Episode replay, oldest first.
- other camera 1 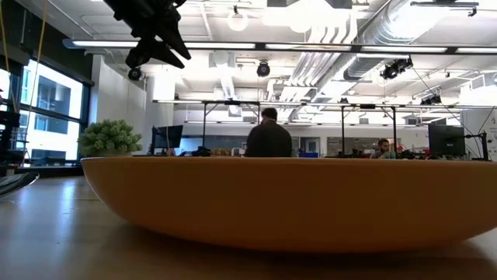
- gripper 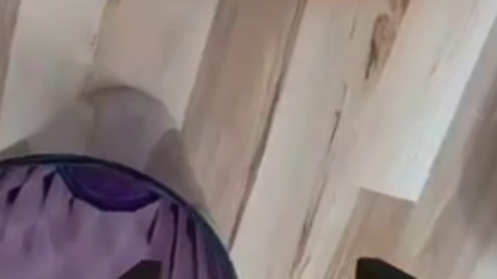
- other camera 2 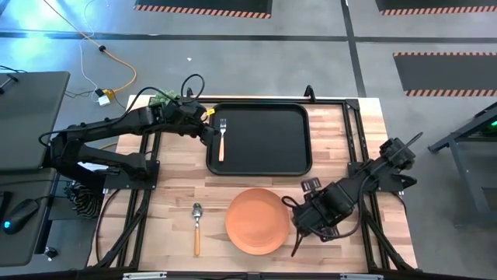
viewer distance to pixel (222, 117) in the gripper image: 30.3 cm
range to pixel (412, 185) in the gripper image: 32.4 cm
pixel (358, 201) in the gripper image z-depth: 32.4 cm
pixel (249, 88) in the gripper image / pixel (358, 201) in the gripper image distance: 8.7 cm
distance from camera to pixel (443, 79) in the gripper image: 31.0 cm
